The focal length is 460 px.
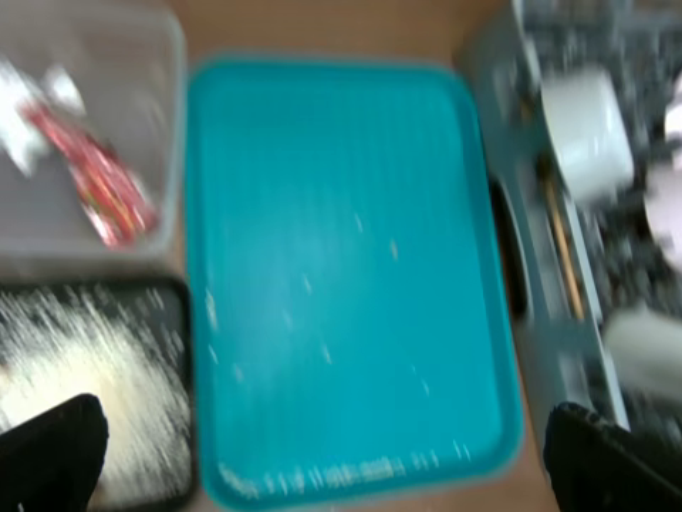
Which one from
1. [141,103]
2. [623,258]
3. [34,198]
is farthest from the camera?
[623,258]

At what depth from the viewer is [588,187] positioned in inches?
16.27

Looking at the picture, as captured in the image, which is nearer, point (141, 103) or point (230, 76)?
point (141, 103)

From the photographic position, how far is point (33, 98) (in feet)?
1.22

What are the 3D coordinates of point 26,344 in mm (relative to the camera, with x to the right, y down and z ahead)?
(-250, 71, 356)

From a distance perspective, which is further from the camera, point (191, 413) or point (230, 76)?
point (230, 76)

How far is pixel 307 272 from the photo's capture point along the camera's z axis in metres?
0.43

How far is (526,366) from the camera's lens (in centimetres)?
47.3

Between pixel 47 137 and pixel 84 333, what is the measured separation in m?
0.16

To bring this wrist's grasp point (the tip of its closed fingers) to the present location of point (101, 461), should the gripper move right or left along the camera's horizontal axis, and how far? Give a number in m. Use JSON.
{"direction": "left", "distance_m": 0.046}

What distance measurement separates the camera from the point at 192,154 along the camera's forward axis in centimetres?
42.4

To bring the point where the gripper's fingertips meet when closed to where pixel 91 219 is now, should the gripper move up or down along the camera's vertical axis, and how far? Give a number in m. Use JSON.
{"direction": "up", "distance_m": 0.064}

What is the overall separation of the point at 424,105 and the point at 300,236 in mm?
204

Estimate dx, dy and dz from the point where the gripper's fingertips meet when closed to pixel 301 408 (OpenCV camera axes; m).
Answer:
(-0.031, 0.101, 0.311)

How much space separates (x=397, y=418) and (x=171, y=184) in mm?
285

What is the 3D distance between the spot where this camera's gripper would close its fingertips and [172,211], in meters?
0.26

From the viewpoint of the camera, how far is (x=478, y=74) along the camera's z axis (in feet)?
1.64

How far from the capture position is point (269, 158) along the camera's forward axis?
0.44m

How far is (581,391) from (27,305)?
1.577ft

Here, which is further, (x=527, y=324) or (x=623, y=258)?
(x=623, y=258)

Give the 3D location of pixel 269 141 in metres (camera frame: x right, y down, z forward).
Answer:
(-0.070, -0.111, 0.446)

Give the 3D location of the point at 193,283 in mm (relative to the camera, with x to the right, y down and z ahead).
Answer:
(-129, 24, 400)

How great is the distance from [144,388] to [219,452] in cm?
8.2

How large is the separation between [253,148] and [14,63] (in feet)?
0.69

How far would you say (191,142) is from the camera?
0.42 m

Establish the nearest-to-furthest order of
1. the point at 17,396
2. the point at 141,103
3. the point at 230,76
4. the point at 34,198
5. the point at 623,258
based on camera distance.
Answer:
the point at 17,396, the point at 34,198, the point at 141,103, the point at 230,76, the point at 623,258

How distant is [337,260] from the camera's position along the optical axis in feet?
1.45
